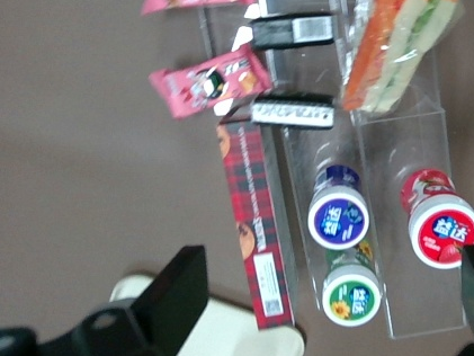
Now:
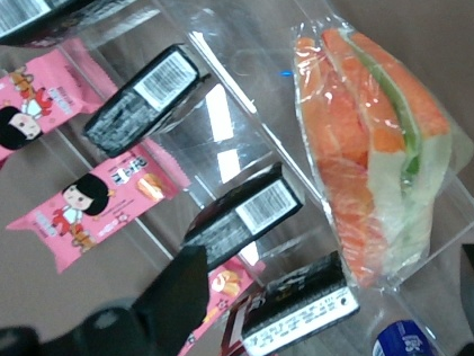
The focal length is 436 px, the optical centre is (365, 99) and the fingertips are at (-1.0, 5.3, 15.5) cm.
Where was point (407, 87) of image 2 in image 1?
out of view
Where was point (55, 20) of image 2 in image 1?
out of view
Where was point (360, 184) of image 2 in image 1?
[392, 14]
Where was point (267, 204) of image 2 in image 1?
[314, 27]
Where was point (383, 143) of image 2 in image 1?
out of view
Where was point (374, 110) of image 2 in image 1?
out of view
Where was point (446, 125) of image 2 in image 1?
out of view
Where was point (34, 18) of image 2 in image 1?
out of view
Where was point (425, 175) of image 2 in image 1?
[429, 28]
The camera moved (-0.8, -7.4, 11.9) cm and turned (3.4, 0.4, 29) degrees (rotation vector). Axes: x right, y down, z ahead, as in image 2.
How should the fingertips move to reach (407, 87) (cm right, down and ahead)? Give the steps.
In image 1: out of view, so can't triangulate
Depth: about 17.1 cm
Right of the camera = (x - centre x) * depth / focal length = (407 - 365) * 17.1 / 436 = 1.6 cm
Down from the camera = (y - centre y) * depth / focal length = (87 - 99) * 17.1 / 436 = -0.5 cm
From the fingertips = (right, down, depth) - fingertips = (1.6, -0.5, 17.1) - (-1.0, 5.3, 15.5) = (2.6, -5.8, 1.6) cm
Between the fingers? no
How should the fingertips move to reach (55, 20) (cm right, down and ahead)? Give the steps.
In image 1: out of view, so can't triangulate
Depth: about 24.3 cm
Right of the camera: about -17.5 cm
Down from the camera: about -4.5 cm
From the fingertips = (right, down, depth) - fingertips = (-17.5, -4.5, 24.3) - (-1.0, 5.3, 15.5) = (-16.5, -9.8, 8.8) cm
Between the fingers? no
